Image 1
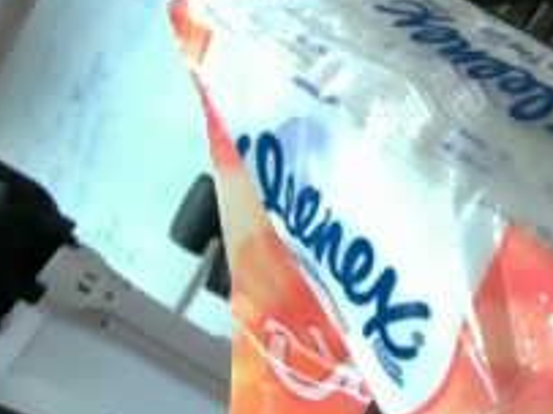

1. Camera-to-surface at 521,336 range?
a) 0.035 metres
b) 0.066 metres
b) 0.066 metres
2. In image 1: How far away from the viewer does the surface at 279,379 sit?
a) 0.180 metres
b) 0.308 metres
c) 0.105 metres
c) 0.105 metres
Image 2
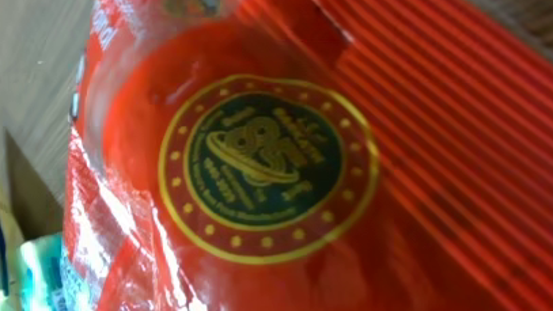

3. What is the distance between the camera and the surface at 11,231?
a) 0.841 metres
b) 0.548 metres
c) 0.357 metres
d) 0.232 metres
d) 0.232 metres
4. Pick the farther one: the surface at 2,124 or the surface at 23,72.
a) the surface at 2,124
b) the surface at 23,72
a) the surface at 2,124
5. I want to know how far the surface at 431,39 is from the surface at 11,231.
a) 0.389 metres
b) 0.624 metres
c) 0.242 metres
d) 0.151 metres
c) 0.242 metres
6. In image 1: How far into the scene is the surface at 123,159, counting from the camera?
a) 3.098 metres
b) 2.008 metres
a) 3.098 metres
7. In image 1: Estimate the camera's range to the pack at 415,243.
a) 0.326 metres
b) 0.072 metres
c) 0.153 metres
b) 0.072 metres
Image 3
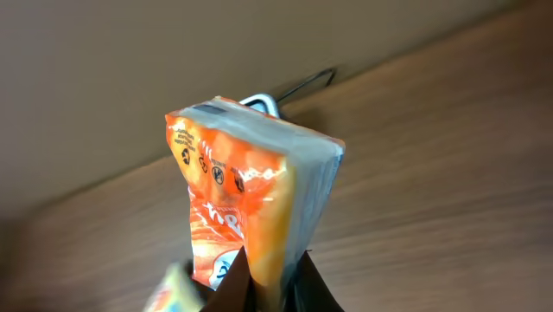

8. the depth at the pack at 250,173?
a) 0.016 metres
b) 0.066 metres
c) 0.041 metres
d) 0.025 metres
b) 0.066 metres
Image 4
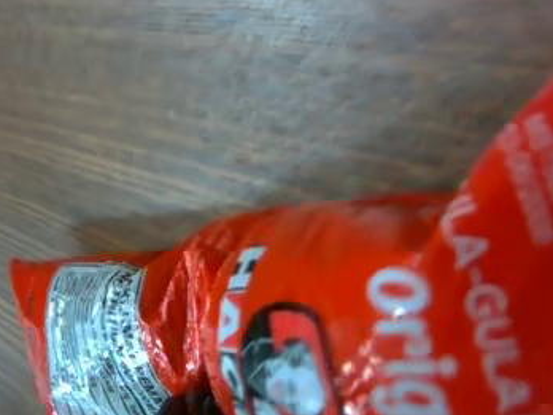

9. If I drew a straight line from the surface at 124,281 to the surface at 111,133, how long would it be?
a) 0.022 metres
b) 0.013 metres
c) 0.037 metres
c) 0.037 metres
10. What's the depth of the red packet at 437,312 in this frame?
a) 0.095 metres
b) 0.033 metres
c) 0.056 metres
c) 0.056 metres
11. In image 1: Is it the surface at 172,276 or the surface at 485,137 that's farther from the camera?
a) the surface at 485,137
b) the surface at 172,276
b) the surface at 172,276
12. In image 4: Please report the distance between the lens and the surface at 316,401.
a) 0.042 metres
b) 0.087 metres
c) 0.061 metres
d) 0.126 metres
c) 0.061 metres
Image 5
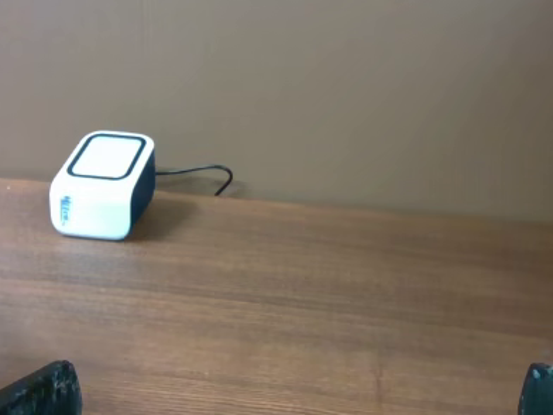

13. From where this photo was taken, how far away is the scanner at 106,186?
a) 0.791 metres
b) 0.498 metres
b) 0.498 metres
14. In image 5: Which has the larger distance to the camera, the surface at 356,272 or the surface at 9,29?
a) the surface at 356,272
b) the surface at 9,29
b) the surface at 9,29
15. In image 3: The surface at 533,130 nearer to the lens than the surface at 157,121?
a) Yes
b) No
a) Yes
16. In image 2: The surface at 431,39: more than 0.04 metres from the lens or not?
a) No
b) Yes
b) Yes
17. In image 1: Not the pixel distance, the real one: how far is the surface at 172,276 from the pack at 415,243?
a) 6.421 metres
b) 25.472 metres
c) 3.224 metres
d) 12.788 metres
c) 3.224 metres
